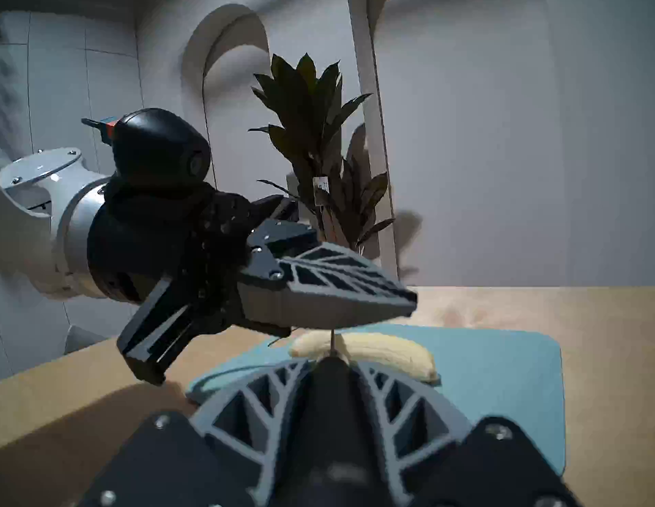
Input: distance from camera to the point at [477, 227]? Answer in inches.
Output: 59 inches
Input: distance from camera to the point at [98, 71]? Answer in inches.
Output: 81 inches
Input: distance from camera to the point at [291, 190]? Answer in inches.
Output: 70 inches
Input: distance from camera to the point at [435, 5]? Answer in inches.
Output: 55 inches
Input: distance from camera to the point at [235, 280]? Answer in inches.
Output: 6 inches
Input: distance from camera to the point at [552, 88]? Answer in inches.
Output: 48 inches
